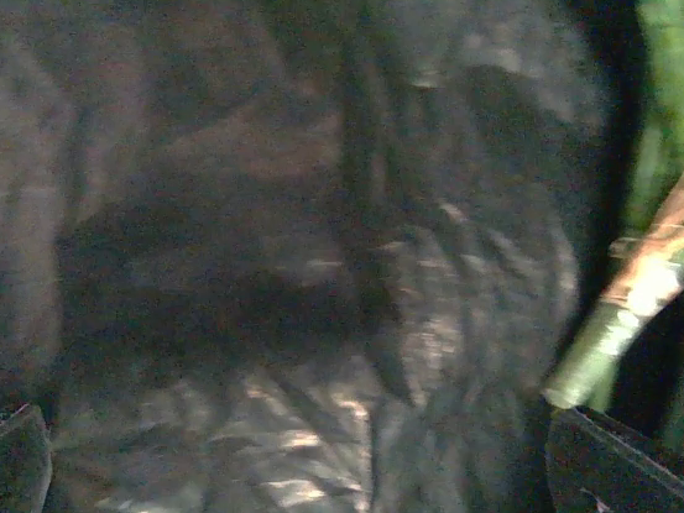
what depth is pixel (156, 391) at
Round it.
about 4 inches
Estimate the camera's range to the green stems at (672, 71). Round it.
about 5 inches
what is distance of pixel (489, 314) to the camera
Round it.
about 6 inches
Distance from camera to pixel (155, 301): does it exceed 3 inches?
yes
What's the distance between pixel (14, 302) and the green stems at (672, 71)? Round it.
about 6 inches
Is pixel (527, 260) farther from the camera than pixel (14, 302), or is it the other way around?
pixel (527, 260)
